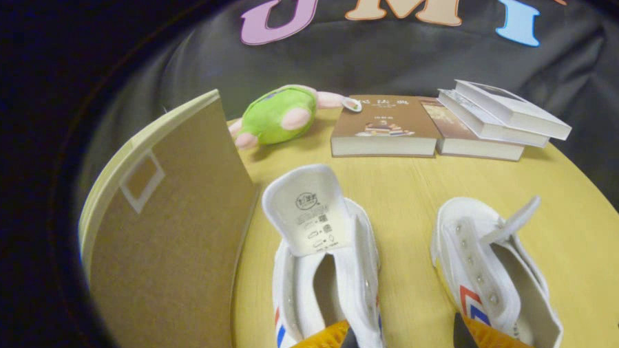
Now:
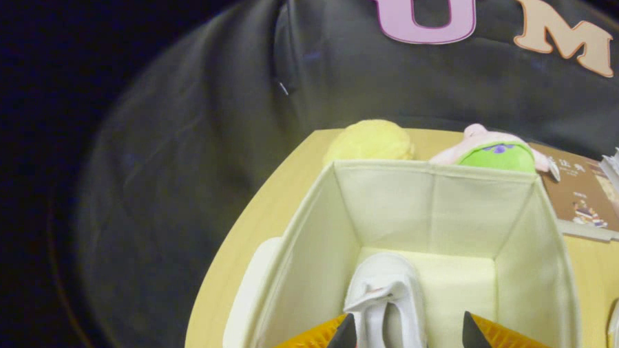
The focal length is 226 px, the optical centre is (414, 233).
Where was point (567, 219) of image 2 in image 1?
[346, 135]
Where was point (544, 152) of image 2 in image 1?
[361, 97]
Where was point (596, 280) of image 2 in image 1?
[404, 193]
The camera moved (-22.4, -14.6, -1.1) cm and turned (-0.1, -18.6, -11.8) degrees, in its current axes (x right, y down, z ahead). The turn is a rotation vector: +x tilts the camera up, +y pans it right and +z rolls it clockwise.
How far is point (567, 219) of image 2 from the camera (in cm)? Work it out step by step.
Match in image 1: (346, 135)
Lens distortion: too large to triangulate
Depth by eye ≈ 32.1 cm
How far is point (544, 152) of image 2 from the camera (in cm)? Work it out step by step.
Match in image 1: (361, 97)
Lens distortion: too large to triangulate
Depth by eye ≈ 45.3 cm
